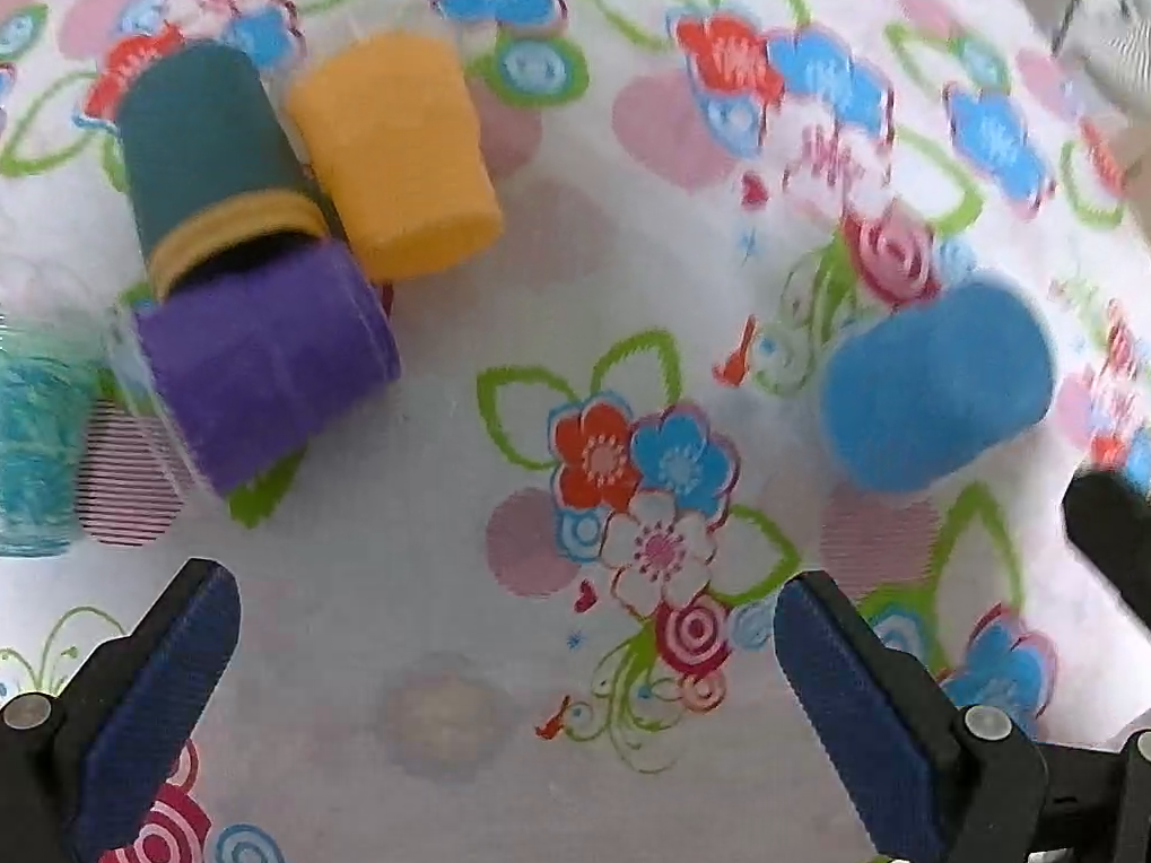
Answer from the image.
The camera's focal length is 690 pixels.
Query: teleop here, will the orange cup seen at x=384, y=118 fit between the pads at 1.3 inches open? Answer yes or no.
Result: No.
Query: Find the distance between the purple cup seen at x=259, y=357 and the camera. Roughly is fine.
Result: 7 inches.
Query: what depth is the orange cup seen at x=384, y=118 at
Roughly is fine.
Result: 8 inches.
